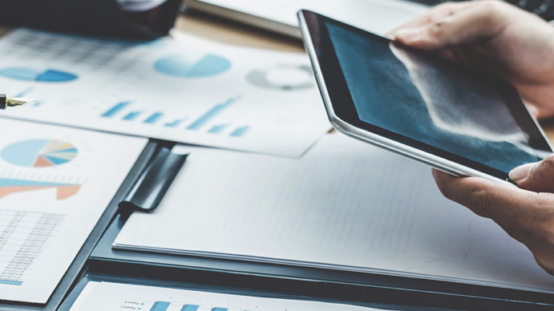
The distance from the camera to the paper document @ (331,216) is 51.6 cm.
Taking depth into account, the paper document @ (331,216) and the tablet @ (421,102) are 9.3 cm apart.
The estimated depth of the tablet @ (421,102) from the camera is 53.7 cm.
